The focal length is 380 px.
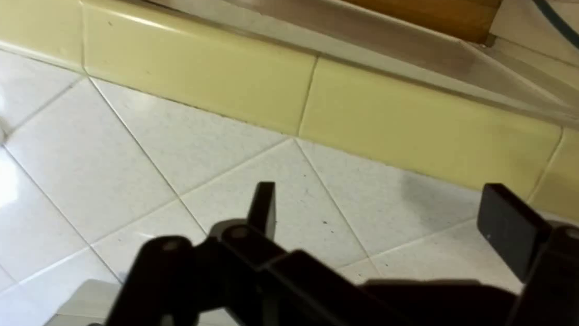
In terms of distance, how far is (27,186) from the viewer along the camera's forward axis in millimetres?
342

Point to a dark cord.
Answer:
(566, 32)

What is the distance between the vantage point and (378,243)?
0.290m

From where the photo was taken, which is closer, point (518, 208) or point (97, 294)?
point (518, 208)

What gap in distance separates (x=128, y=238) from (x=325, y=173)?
0.192 meters

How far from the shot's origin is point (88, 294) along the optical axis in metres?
0.312

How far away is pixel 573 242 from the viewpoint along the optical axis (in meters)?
0.109

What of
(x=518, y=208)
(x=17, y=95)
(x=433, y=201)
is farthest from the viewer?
(x=17, y=95)

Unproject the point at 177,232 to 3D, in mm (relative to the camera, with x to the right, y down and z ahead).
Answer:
(-94, 58, 327)

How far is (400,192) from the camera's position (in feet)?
0.875

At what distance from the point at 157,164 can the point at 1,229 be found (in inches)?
7.66

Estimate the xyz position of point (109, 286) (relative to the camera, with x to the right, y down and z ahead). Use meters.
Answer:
(-0.148, 0.101, 0.321)

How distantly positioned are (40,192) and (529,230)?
1.208 feet

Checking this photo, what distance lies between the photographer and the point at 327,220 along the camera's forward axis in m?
0.291

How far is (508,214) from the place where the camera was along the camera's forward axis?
0.134m

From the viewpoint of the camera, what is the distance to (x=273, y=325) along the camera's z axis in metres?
0.100

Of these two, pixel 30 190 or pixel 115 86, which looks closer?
pixel 115 86

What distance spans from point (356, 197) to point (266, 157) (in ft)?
0.235
